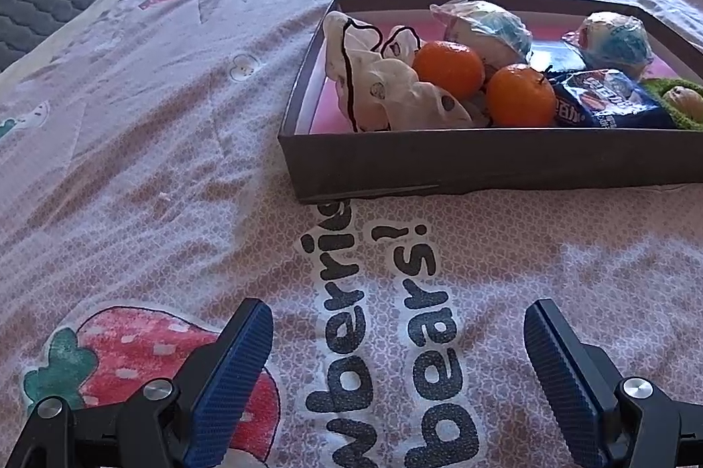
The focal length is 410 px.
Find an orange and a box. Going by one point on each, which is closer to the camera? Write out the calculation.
Orange: pixel (451, 67), depth: about 20.9 cm
Box: pixel (332, 161), depth: about 18.2 cm
Compare the depths: 18.2 < 20.9
Answer: box
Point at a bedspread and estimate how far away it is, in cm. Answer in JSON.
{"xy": [108, 200], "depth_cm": 19.2}
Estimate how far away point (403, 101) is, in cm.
18.1
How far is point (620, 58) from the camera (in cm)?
23.5
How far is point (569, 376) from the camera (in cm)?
8.2
